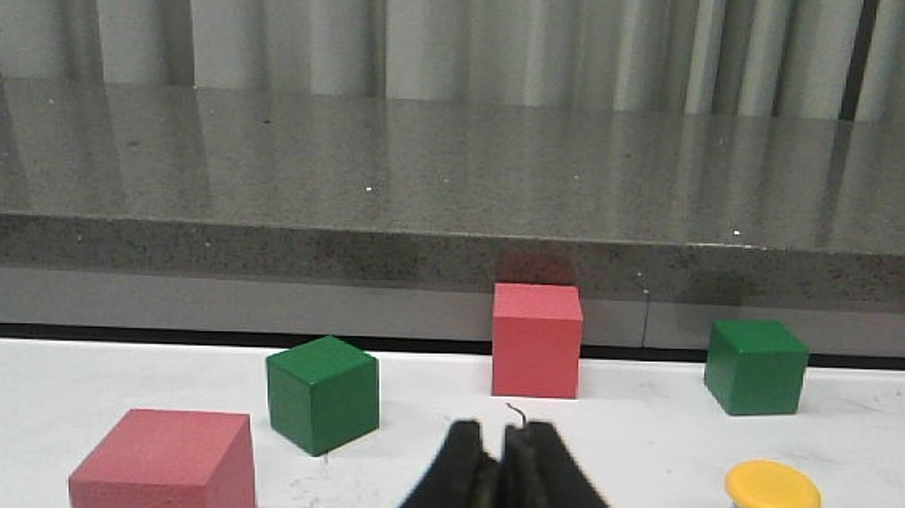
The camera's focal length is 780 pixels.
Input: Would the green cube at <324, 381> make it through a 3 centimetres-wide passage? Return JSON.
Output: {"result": false}
